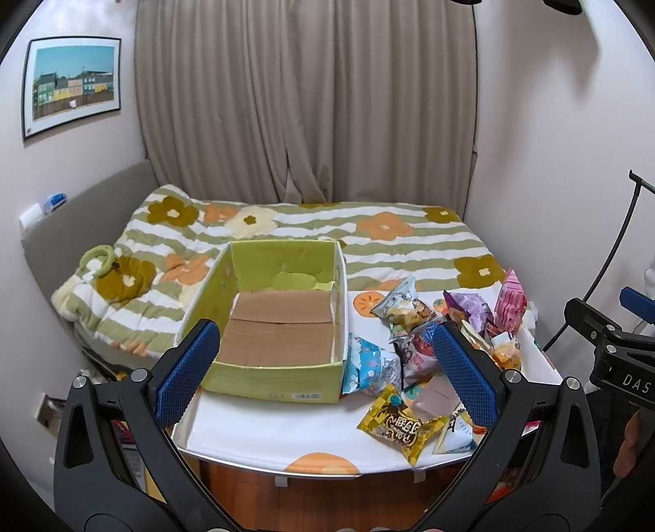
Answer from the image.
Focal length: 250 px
What depth does the camera see the small white table seen at <265, 438> at? Tell me briefly.
=> I'd say 29.7 cm.
What depth does the camera see the beige curtain seen at <302, 101> at? Tell me briefly.
=> I'd say 123.9 cm.
What depth does the camera see the open green cardboard box seen at <253, 378> at? Tell me briefly.
=> I'd say 30.7 cm.
What depth does the camera see the spot at pixel <441, 284> at? Tell me briefly.
=> I'd say 86.5 cm.
